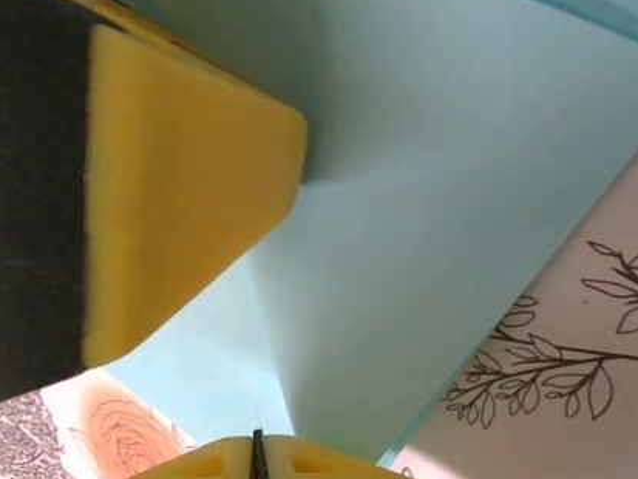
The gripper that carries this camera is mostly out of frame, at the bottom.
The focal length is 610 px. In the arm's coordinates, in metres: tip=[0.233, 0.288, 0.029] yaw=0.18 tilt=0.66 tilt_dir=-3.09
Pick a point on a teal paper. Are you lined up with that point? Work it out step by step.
Teal paper: at (473, 112)
Where the gripper would land if lowered straight down: (318, 403)
Error right in the picture ≈ 0.022 m
Error up in the picture ≈ 0.053 m
Picture right, in the arm's axes = (cos(yaw), sin(yaw)) = (cos(0.18), sin(0.18)) = (0.984, 0.179)
Picture up, in the arm's axes = (-sin(yaw), cos(yaw)) = (-0.179, 0.984)
Move = error right × picture right + error up × picture up = 0.022 × (0.984, 0.179) + 0.053 × (-0.179, 0.984) = (0.012, 0.056) m
Target = tip + move = (0.233, 0.288) + (0.012, 0.056) = (0.245, 0.344) m
Distance to move = √(0.012² + 0.056²) = 0.057 m
Lined up (within 0.02 m)? 0.057 ≥ 0.02, so no
